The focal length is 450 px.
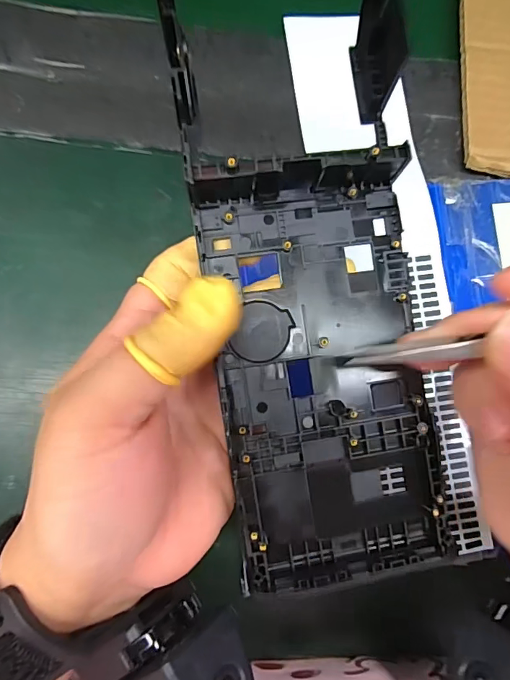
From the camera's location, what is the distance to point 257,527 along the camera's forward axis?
6.01 inches

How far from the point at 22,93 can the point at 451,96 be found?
24.5 cm

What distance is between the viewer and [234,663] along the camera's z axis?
0.487 ft

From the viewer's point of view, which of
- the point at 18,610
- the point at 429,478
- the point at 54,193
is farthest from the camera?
the point at 54,193

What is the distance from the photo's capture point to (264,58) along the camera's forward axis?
0.273m

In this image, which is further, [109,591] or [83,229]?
[83,229]

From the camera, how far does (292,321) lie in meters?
0.165

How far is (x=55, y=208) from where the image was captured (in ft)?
0.841

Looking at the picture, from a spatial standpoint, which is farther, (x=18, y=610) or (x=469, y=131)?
(x=469, y=131)

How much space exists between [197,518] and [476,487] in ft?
0.342

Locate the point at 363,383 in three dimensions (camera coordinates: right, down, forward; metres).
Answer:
(0.041, 0.017, 0.164)

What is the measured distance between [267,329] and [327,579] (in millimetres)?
89

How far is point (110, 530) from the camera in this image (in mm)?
126

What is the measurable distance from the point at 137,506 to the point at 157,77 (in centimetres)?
24.1

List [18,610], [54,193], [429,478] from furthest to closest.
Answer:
[54,193]
[429,478]
[18,610]

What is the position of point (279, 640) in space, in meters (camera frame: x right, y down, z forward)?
(0.014, 0.164, 0.236)

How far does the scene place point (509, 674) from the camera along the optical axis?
13.9 centimetres

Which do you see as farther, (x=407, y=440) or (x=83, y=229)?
(x=83, y=229)

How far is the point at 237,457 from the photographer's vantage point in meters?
0.157

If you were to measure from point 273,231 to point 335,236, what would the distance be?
0.075 feet

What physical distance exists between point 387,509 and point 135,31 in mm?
286

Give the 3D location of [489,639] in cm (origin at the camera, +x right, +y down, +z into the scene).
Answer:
(8.3, 10.6, 14.8)

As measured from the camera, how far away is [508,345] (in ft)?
0.384
